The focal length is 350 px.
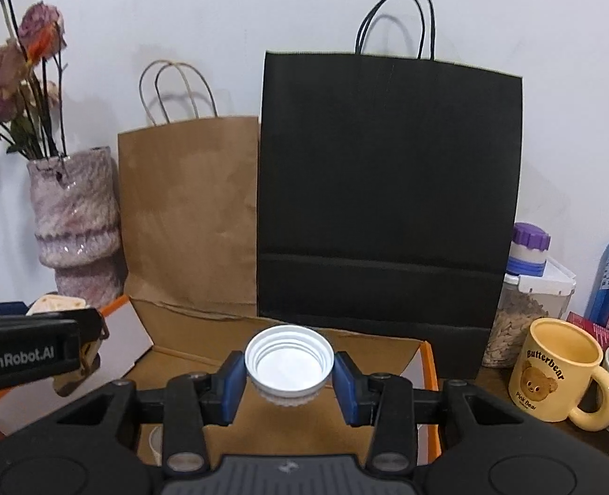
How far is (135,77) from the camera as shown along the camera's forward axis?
16.32 inches

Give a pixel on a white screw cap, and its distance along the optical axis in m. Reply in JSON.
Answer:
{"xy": [289, 361], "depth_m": 0.141}

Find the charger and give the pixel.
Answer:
(55, 303)

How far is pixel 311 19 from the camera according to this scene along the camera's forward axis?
0.37m

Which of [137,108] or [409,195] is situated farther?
[137,108]

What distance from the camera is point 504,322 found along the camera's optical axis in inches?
13.49

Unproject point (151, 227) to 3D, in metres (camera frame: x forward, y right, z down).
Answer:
(0.410, -0.192, -0.027)

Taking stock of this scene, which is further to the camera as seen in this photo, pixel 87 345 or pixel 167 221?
pixel 167 221

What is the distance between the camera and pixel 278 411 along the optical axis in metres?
0.30

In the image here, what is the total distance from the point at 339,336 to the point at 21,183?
2.070 feet

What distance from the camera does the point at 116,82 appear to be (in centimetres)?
41.9

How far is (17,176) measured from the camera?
0.49 meters

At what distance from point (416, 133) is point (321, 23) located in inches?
8.01

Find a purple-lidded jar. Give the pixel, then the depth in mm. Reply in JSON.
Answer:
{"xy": [530, 248], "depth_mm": 314}

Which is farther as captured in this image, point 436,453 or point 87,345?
point 436,453

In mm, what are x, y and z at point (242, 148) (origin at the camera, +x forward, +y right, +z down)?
(376, -69, -111)

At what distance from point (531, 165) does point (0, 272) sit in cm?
102.3

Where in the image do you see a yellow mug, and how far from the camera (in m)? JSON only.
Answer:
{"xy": [561, 370], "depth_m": 0.250}

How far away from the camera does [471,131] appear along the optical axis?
283mm

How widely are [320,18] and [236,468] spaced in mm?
452

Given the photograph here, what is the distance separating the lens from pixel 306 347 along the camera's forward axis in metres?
0.15

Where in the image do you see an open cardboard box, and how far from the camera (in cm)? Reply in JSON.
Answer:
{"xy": [383, 356], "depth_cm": 31.1}
